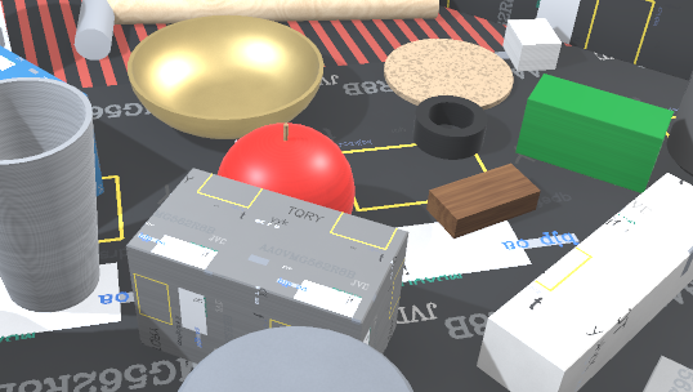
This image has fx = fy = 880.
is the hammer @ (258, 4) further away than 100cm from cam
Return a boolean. False
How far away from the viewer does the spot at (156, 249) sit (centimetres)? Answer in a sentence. The distance between the lens and the spot at (156, 249) is 41.2cm.
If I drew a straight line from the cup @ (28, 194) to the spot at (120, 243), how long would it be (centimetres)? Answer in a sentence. As the crow flies, the cup @ (28, 194) to the spot at (120, 243) is 11.2cm.
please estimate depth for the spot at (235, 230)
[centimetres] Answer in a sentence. The z-distance from the camera to the spot at (235, 230) is 42.6cm.
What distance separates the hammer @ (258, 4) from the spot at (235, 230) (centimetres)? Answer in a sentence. The actual distance between the hammer @ (258, 4) and the spot at (235, 230) is close to 33.0cm.
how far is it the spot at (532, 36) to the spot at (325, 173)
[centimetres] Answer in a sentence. The spot at (325, 173) lies at a distance from the spot at (532, 36) of about 28.1cm.
